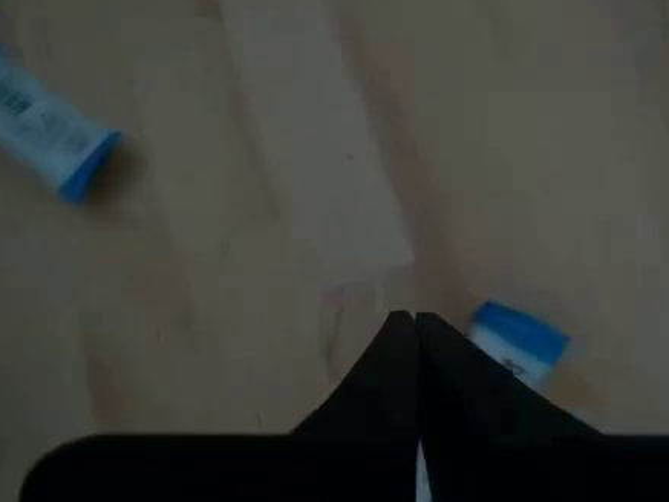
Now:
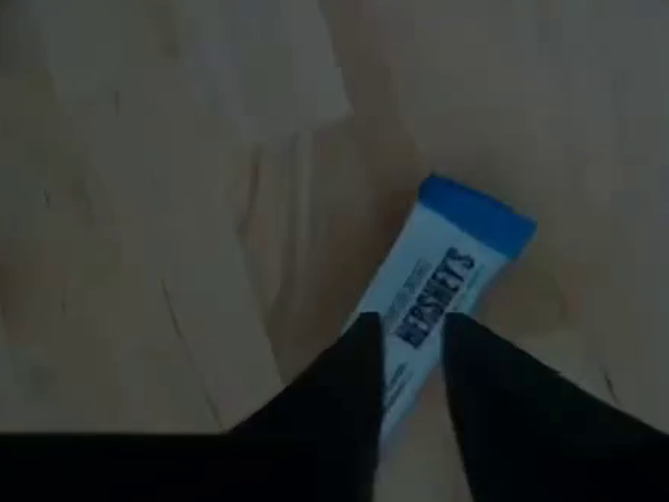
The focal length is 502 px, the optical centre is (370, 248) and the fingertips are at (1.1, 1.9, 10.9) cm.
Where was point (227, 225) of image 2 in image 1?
[314, 350]
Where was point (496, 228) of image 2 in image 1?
[539, 344]
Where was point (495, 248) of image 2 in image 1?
[539, 359]
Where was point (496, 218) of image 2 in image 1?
[539, 336]
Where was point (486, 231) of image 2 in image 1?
[532, 347]
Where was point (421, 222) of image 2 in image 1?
[483, 340]
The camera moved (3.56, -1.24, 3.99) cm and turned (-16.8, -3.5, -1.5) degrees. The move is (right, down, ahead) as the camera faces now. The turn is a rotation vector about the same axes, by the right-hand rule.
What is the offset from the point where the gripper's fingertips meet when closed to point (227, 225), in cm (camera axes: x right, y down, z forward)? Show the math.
Match in image 1: (314, 350)
Lens distortion: small
Corrected for the turn = (314, 350) rotated by (16.8, 3.5, 1.5) degrees = (345, 200)
Shift in x = 345 - 227 = 118 px
Pixels from centre = 345 - 370 = -25 px
Depth = (focal length · move right - pixels from centre · move ahead) / shift = (502 · 3.56 - (-25) · 3.99) / 118 = (1787.12 - (-99.75)) / 118 = 1886.87 / 118 = 16.0 cm
Right of the camera = (x - centre x) · depth / focal length = (227 - 370) · 16.0 / 502 = -4.6 cm
Down from the camera = (y - centre y) · depth / focal length = (225 - 248) · 16.0 / 502 = -0.7 cm
Offset = (right, down, depth) - fingertips = (-4.6, -0.7, 16.0) - (1.1, 1.9, 10.9) = (-5.7, -2.6, 5.1) cm
If I closed now, would that point be between the fingertips? no
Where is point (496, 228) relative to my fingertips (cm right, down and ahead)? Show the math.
Match in image 1: (539, 344)
Lens distortion: small
Corrected for the turn = (539, 344) rotated by (16.8, 3.5, 1.5) degrees = (571, 201)
Shift in x = 571 - 496 = 75 px
Pixels from centre = 571 - 370 = 201 px
Depth = (focal length · move right - pixels from centre · move ahead) / shift = (502 · 3.56 - 201 · 3.99) / 75 = (1787.12 - 801.99) / 75 = 985.13 / 75 = 13.1 cm
Right of the camera = (x - centre x) · depth / focal length = (496 - 370) · 13.1 / 502 = 3.3 cm
Down from the camera = (y - centre y) · depth / focal length = (228 - 248) · 13.1 / 502 = -0.5 cm
Offset = (right, down, depth) - fingertips = (3.3, -0.5, 13.1) - (1.1, 1.9, 10.9) = (2.2, -2.4, 2.2) cm
If I closed now, would that point be between the fingertips? no
